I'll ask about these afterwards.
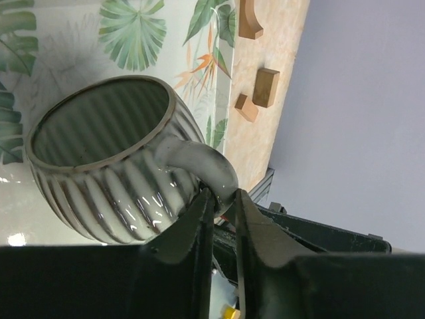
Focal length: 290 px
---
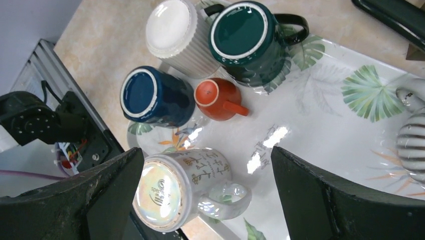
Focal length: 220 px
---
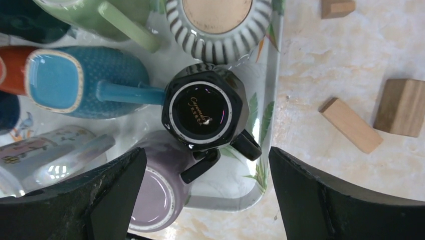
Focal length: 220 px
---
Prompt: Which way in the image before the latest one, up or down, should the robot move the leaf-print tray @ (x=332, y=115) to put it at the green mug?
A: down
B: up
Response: B

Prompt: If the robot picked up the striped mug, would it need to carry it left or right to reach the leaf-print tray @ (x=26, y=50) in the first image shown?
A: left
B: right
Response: A

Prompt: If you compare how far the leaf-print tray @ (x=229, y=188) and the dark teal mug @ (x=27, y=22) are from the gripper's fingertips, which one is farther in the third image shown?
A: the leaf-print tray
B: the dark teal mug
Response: B

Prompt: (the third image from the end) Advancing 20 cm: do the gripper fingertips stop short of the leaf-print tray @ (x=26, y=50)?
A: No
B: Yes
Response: A

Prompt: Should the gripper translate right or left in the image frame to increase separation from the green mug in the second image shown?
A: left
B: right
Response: A

